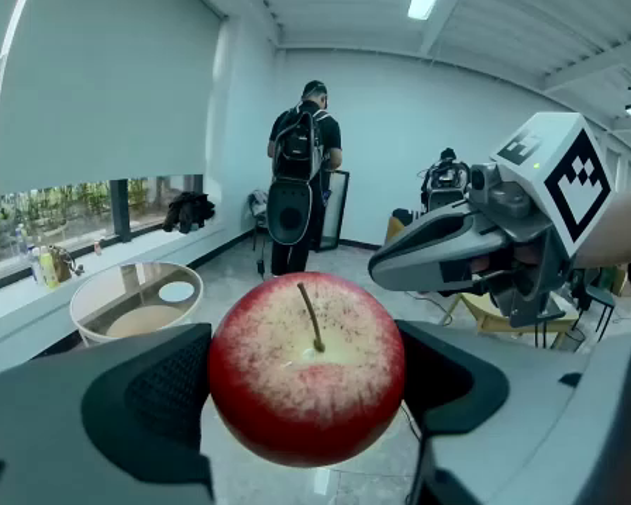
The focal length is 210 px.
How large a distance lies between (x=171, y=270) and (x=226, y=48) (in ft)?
7.673

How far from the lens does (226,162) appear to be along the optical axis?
2064mm

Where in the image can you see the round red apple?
(306,365)

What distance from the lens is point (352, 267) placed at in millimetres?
2547

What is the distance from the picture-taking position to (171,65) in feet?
3.717

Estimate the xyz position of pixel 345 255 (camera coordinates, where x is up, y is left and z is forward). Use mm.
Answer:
(-41, -409, 2877)

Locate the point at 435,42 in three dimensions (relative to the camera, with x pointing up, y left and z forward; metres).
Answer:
(2.844, -1.731, 1.898)

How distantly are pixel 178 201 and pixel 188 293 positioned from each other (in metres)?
1.387

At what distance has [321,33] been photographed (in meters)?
2.140

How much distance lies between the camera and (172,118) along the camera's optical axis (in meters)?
1.396

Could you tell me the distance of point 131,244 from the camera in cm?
135.3

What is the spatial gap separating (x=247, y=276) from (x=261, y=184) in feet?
5.267

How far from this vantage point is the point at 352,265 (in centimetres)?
261.6

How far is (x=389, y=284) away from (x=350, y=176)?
9.647 feet

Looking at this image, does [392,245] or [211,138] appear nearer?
[392,245]

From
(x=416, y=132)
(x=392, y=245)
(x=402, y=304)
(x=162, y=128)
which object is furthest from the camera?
(x=416, y=132)

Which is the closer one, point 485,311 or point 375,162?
point 485,311

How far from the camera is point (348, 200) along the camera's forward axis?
298.1cm
